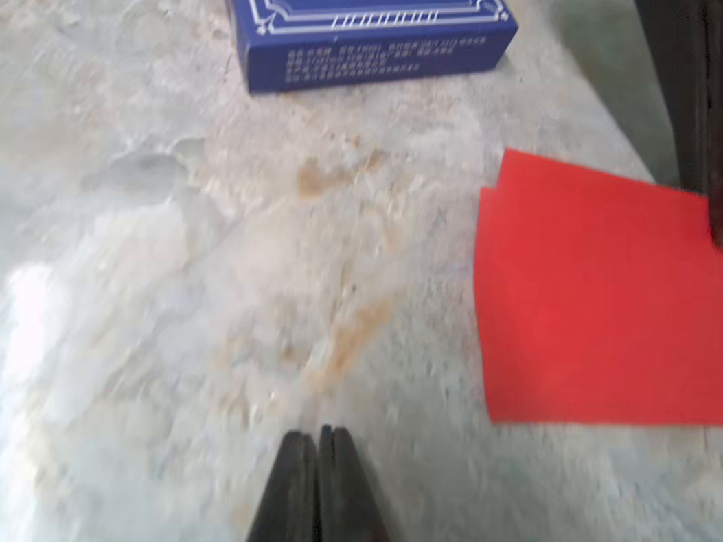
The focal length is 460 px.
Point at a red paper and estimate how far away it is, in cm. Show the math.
Pixel: (636, 326)
Opposite edges: (694, 424), (700, 197)
Size in the image = √((700 − 694)² + (424 − 197)²) = 227 px
Real size ≈ 6.4 cm
Depth = focal length × real size / size in the image = 460 × 6.4 / 227 = 13.0 cm
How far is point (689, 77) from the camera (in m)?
0.126
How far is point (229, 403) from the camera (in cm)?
10.4
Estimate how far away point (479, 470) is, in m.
0.104
